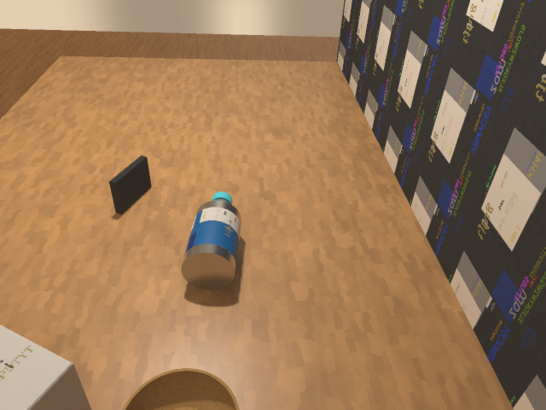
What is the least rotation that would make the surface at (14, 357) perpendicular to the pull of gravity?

0°

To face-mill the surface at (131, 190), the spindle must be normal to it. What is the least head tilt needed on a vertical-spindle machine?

90°

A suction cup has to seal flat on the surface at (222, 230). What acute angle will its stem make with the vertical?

24°

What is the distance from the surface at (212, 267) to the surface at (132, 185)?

0.221 meters

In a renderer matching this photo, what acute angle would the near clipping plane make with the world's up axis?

37°

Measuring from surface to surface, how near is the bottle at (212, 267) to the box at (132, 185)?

0.122 meters

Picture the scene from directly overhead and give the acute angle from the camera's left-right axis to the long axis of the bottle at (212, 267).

88°

